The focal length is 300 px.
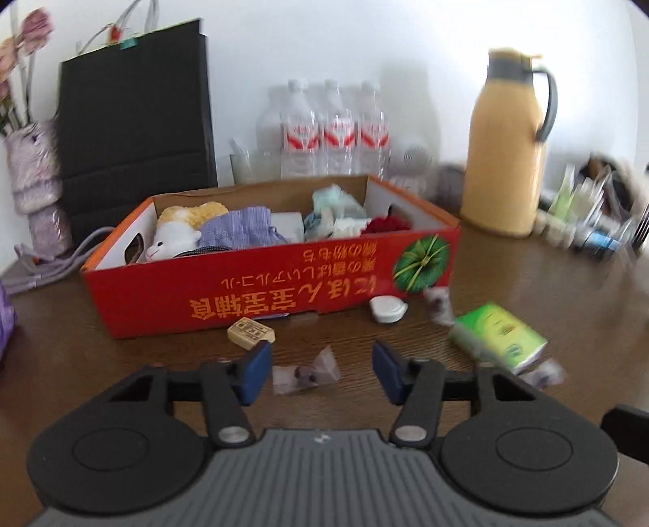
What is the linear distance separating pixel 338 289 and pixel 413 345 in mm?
76

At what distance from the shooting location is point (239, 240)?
1.013 feet

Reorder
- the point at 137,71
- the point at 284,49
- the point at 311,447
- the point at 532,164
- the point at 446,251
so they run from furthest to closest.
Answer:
the point at 284,49 > the point at 532,164 > the point at 137,71 > the point at 446,251 > the point at 311,447

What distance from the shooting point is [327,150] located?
0.476 metres

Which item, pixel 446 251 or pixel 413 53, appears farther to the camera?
pixel 413 53

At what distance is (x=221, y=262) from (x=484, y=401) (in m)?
0.188

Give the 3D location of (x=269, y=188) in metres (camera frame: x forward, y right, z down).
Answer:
(0.411, -0.076, -0.117)

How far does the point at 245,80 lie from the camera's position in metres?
0.429

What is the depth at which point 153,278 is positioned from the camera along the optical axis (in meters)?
0.200

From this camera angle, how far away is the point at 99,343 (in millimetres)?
214

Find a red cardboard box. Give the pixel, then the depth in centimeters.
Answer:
(258, 291), 23.0 centimeters

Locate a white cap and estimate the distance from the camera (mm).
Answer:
(384, 308), 246 mm

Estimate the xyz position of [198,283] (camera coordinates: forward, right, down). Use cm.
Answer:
(21.2, -9.2, 0.8)

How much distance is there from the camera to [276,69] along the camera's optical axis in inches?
16.98

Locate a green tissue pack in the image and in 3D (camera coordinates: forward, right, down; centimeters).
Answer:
(500, 338), at (19.4, 13.1, 4.9)

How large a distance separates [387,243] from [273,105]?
37.1 centimetres

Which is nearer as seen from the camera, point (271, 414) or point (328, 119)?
point (271, 414)

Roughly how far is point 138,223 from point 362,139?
0.373 meters

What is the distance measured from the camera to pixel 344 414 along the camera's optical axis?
0.171 meters

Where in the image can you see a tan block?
[250,333]

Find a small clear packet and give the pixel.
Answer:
[304,373]

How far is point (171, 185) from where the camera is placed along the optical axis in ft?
1.251
